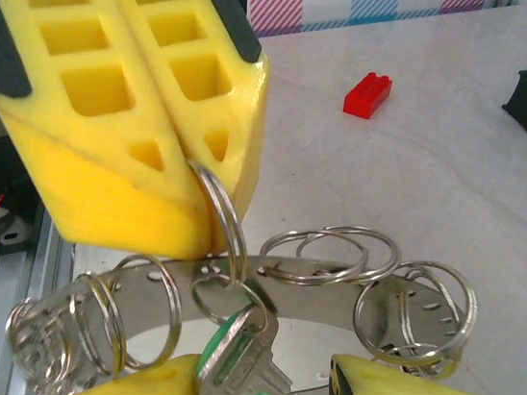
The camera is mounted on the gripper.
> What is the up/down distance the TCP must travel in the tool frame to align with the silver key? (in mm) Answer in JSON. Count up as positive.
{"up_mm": 6}
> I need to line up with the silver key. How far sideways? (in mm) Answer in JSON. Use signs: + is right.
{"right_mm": -7}
